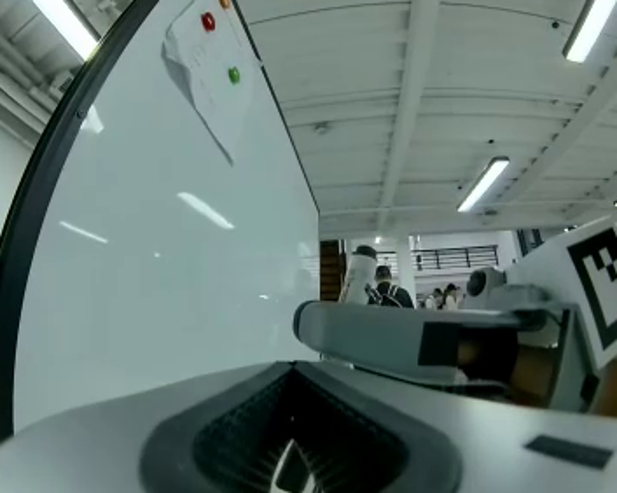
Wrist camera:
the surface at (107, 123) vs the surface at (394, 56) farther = surface at (394, 56)
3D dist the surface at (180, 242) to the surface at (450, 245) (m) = 5.45
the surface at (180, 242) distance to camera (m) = 0.26
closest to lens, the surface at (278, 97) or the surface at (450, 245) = surface at (278, 97)
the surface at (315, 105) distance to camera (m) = 2.08
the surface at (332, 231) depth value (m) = 4.38
